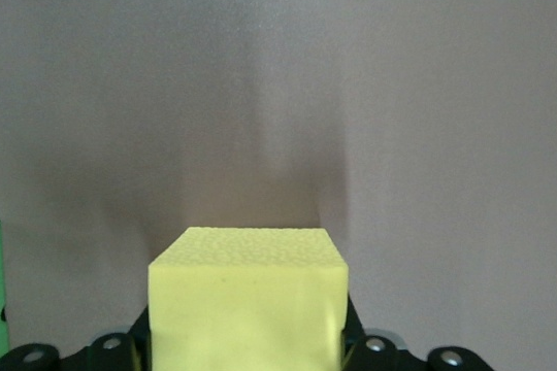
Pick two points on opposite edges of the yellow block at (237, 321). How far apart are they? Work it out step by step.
True span ≈ 5.9 cm
Edges: (151, 321), (343, 321)
Span in the image = 343 − 151 = 192 px
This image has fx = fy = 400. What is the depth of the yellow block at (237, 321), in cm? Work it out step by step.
Depth = focal length × true span ÷ span in the image = 400 × 5.9 ÷ 192 = 12.3 cm
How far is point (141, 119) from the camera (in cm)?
16.6
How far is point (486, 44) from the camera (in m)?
0.18
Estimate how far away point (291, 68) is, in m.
0.17
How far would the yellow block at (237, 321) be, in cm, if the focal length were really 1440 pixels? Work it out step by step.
Depth = focal length × true span ÷ span in the image = 1440 × 5.9 ÷ 192 = 44.2 cm
